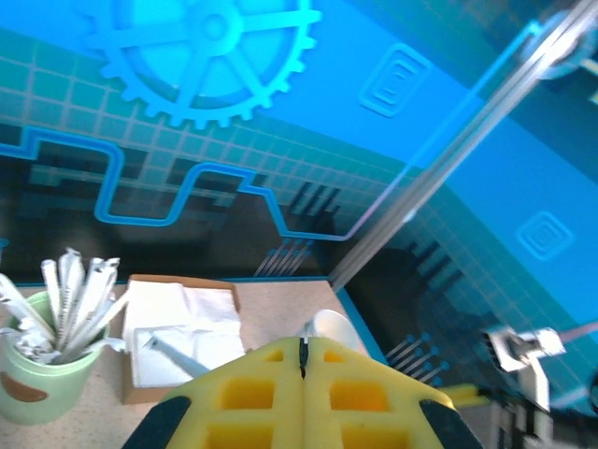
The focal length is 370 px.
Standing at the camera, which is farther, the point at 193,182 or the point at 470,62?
the point at 470,62

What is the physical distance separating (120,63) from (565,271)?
31.40 inches

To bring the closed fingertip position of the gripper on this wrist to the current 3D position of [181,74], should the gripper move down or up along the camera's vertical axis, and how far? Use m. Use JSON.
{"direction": "up", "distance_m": 0.229}

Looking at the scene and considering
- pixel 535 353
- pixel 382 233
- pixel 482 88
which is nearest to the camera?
pixel 535 353

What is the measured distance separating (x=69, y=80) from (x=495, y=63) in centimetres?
71.8

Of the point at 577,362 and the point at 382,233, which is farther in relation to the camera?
the point at 382,233

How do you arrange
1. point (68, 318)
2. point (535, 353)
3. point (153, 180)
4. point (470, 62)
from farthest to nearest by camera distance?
point (470, 62) > point (153, 180) > point (68, 318) > point (535, 353)

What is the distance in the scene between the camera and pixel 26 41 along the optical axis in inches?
14.86

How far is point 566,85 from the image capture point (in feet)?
2.258

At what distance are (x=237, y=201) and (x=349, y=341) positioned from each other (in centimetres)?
32.5

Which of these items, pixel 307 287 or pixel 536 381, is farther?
pixel 307 287

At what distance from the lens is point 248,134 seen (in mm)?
583

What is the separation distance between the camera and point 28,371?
1.299ft

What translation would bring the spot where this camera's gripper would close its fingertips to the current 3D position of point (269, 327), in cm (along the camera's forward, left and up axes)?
(70.9, 6.6, -19.5)

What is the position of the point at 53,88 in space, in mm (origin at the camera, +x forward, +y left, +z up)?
(419, 286, 158)

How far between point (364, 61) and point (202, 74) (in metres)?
0.258

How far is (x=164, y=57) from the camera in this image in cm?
44.6

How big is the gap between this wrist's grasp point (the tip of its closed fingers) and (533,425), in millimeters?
321

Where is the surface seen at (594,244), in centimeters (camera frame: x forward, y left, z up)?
(63.7, -52.4, -3.6)

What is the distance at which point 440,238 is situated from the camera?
862 millimetres

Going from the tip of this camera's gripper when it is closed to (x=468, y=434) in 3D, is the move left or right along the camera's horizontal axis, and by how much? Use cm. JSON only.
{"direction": "right", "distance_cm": 2.4}

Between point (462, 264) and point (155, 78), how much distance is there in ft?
2.341

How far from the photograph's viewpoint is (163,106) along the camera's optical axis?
49.2cm

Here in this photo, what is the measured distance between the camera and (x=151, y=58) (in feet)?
1.446

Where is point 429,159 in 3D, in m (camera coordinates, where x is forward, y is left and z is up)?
(0.845, -0.304, 0.150)

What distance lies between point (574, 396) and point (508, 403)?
46.6 cm

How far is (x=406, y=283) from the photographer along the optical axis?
918mm
